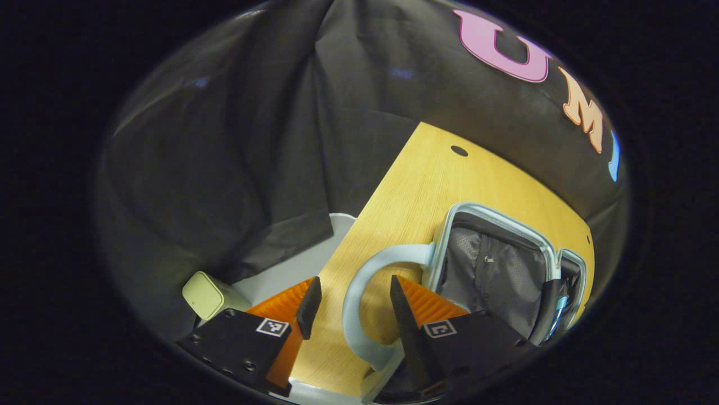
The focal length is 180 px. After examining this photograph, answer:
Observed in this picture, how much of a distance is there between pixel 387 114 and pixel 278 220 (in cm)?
64.0

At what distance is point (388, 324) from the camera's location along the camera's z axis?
0.494 feet

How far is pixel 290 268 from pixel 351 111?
2.739 ft

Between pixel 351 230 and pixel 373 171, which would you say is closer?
pixel 351 230

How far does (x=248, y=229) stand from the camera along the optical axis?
588 mm

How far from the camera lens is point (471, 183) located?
1.092 feet

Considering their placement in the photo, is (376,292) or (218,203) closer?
(376,292)

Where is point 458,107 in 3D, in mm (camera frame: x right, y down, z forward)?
(300, -341, 404)

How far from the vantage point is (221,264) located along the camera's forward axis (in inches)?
20.59

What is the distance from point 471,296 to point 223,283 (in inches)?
33.97

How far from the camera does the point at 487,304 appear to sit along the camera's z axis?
0.140 meters

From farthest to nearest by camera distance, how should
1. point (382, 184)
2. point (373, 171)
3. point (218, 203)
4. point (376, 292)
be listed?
point (373, 171) → point (218, 203) → point (382, 184) → point (376, 292)

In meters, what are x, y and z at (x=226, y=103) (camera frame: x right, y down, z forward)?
(-0.309, -0.271, 0.262)

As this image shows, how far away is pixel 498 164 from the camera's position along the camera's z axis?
41.0 cm

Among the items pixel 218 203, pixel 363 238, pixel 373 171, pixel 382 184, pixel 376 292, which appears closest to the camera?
pixel 376 292

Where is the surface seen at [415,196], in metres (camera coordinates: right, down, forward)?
(0.096, -0.020, 0.291)

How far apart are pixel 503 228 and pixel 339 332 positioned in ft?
0.841

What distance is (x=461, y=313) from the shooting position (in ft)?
0.236

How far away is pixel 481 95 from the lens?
33.1 centimetres

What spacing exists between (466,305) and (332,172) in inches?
28.45

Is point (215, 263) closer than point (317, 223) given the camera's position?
Yes

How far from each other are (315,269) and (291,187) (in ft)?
1.584

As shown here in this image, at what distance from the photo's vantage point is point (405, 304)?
93mm
